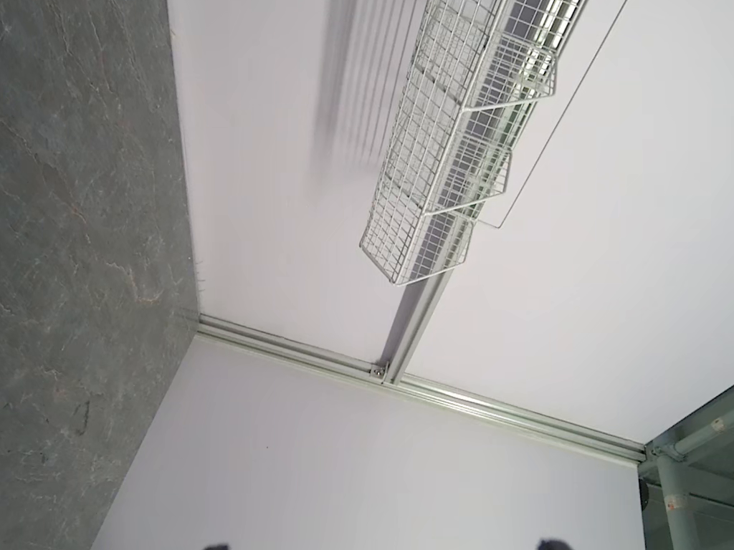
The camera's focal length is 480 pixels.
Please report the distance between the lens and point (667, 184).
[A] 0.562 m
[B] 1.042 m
[A]
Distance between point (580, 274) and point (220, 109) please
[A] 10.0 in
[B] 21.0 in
[B]
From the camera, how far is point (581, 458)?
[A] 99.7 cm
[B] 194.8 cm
[A]
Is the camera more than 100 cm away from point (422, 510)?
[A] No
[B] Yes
[A]
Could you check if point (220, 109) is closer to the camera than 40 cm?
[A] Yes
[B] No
[B]
